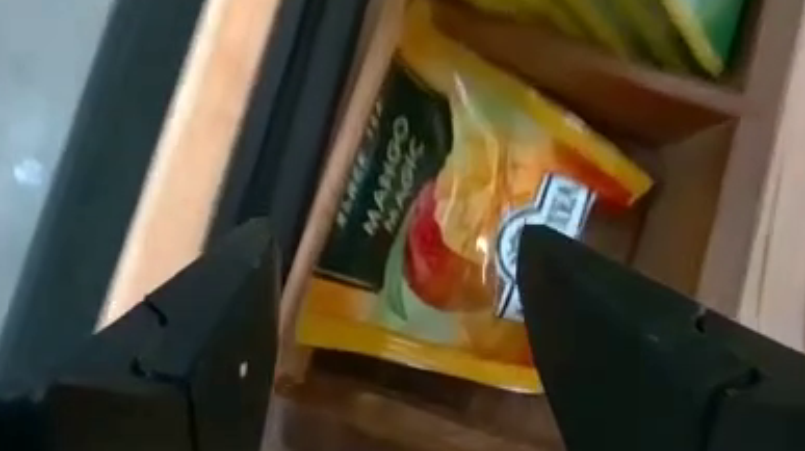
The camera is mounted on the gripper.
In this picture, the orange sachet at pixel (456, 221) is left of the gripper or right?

Right

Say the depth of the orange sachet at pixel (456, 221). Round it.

14 centimeters

